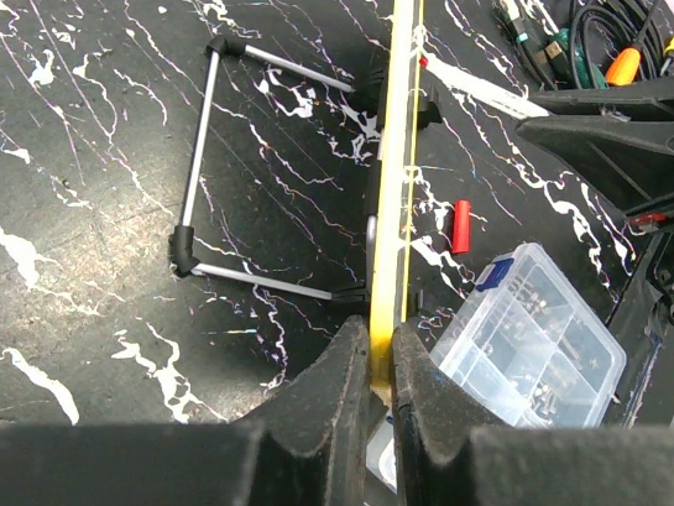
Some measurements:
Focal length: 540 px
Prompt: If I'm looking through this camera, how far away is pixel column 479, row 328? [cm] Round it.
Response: 35 centimetres

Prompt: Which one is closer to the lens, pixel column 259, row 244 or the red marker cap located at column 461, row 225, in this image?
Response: pixel column 259, row 244

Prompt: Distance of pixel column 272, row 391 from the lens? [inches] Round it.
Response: 13 inches

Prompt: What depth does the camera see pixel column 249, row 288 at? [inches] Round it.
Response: 13 inches

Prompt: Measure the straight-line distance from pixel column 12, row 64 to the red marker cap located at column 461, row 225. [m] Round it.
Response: 0.30 metres

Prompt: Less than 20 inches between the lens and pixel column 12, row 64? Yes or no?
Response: yes

